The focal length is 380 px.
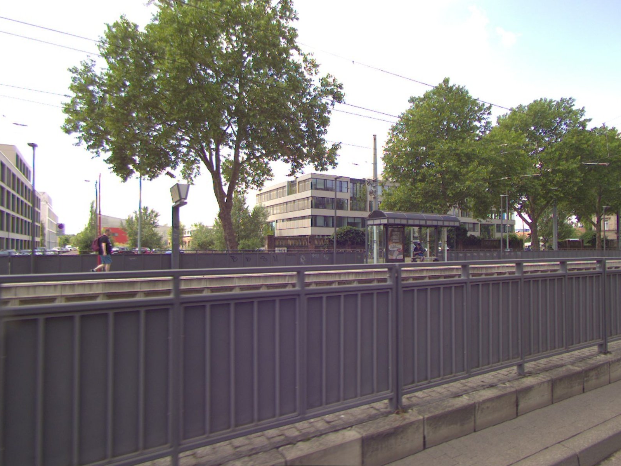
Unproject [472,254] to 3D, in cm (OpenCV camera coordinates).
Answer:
(1103, 142, 2584)

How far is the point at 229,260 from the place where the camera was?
685 inches

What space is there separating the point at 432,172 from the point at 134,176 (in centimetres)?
2591

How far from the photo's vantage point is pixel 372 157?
3351cm

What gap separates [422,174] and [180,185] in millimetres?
26463

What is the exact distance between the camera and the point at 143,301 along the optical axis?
456 inches

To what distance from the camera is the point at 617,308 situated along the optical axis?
4201 mm

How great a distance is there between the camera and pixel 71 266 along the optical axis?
47.3 ft

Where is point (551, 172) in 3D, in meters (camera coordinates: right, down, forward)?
(25.95, -6.26, 40.86)

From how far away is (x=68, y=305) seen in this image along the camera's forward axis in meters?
10.7

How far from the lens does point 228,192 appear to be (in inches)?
1060

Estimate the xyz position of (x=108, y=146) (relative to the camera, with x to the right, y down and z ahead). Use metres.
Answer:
(-13.29, -5.43, 25.36)

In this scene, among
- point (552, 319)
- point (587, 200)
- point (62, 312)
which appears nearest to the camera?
point (552, 319)

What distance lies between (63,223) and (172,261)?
20.1 meters

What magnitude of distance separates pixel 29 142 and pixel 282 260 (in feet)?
35.6

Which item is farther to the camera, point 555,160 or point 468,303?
point 555,160

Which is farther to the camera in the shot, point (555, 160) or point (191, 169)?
point (555, 160)

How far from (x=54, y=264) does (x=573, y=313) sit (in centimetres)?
1592

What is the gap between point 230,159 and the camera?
33.6 m

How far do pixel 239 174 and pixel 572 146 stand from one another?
34.0 metres

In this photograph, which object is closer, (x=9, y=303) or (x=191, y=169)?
(x=9, y=303)

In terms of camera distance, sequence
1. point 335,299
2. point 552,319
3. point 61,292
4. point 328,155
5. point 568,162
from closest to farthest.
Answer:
1. point 552,319
2. point 335,299
3. point 61,292
4. point 328,155
5. point 568,162

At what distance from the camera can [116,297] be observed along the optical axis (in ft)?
37.1
